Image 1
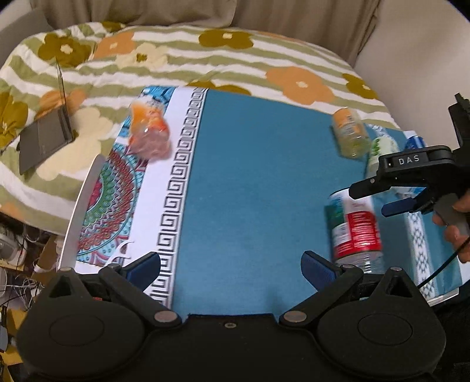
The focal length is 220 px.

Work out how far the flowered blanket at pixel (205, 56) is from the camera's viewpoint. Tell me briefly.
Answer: The depth is 75.0 centimeters.
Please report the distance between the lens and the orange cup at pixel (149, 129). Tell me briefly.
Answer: 24.7 centimeters, roughly.
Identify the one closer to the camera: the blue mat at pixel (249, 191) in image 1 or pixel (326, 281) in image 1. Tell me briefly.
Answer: Pixel (326, 281) in image 1, I think.
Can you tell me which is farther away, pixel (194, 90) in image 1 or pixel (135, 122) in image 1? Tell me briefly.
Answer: My answer is pixel (194, 90) in image 1.
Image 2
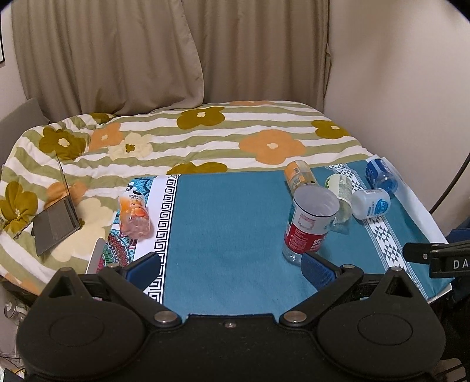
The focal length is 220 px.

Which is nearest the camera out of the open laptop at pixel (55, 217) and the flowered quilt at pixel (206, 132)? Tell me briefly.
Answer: The open laptop is closer.
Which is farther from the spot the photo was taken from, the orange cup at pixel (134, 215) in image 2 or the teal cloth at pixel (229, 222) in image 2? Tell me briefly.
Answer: The teal cloth is deeper.
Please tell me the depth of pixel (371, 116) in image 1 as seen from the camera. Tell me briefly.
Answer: It's roughly 68.6 centimeters from the lens.
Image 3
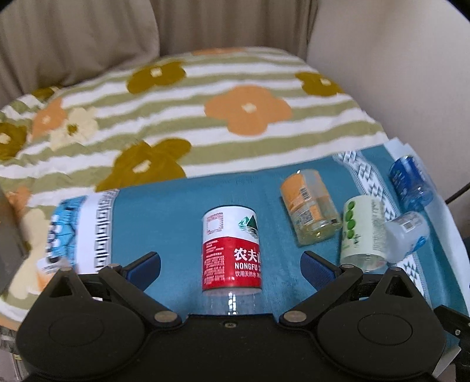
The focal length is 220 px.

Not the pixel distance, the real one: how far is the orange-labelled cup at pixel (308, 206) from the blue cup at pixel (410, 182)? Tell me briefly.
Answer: Just about 21.1 centimeters.
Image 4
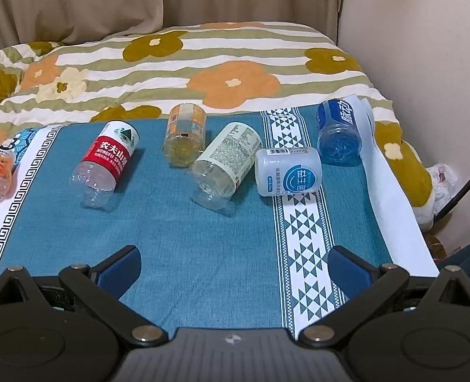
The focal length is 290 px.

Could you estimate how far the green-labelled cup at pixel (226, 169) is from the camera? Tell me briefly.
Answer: Close to 32.8 centimeters.
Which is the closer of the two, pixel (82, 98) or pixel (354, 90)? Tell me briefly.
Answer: The nearer one is pixel (354, 90).
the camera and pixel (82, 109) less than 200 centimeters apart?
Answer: yep
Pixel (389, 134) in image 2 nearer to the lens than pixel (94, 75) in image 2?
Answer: yep
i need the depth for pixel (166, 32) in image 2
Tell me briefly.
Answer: Roughly 94.2 centimeters from the viewpoint.
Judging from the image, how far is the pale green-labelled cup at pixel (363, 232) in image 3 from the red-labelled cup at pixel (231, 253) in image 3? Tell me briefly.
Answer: Around 15.2 centimeters, point to point.
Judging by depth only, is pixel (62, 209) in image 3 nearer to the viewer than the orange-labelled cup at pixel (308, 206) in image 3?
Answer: nope
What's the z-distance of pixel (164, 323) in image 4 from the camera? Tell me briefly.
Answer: Its depth is about 27.2 centimeters.
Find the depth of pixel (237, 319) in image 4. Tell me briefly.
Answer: Estimated at 27.5 centimeters.
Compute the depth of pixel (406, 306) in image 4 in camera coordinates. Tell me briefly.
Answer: 7.7 centimeters.
